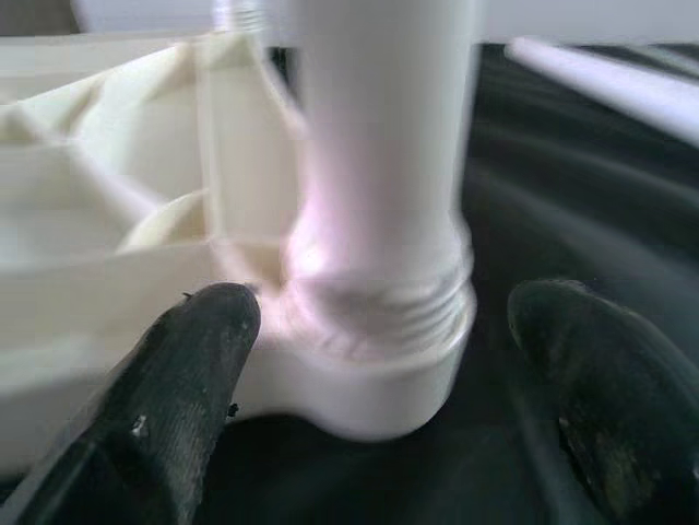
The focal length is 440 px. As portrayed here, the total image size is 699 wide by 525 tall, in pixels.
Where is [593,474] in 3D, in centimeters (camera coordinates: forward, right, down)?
(7.1, 4.0, 3.5)

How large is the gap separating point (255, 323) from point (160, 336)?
0.091ft

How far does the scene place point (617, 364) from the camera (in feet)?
0.221

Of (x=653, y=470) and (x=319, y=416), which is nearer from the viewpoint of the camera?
(x=653, y=470)

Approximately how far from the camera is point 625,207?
257 millimetres

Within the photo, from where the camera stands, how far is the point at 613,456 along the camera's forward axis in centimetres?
6.6

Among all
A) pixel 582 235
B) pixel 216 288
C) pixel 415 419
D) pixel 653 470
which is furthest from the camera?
pixel 582 235

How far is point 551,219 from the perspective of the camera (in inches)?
9.71

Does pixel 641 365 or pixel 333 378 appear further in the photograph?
pixel 333 378

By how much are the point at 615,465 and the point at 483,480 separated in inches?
2.68

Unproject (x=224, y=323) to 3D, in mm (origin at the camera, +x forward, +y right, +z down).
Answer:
(82, -23, 12)

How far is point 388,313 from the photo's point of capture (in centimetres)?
10.2

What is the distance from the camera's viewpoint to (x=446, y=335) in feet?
0.390

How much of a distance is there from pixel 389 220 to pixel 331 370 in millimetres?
46

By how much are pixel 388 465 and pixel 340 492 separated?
1.6 centimetres

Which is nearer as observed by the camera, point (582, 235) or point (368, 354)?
point (368, 354)

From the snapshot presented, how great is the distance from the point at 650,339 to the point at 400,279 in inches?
1.87

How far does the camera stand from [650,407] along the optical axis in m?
0.061

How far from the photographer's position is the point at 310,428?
0.134 meters

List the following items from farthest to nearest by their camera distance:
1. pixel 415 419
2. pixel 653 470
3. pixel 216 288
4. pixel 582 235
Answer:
pixel 582 235 → pixel 415 419 → pixel 216 288 → pixel 653 470

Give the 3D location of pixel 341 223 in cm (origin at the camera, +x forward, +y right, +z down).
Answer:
(9.3, -0.2, -0.7)

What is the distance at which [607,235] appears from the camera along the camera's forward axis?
0.232 meters

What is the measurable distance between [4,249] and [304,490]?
167 mm
